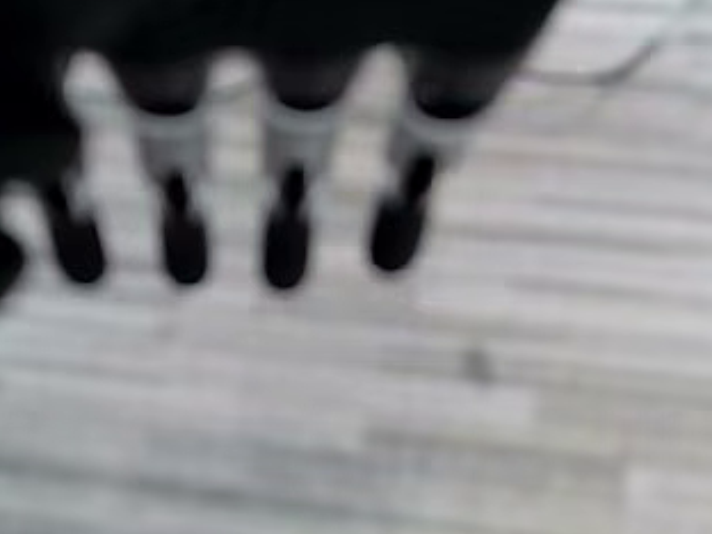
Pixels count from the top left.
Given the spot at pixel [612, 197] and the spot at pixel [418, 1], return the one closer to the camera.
spot at pixel [418, 1]

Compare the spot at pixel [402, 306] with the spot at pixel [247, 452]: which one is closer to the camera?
spot at pixel [247, 452]

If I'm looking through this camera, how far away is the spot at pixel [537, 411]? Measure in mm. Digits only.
638

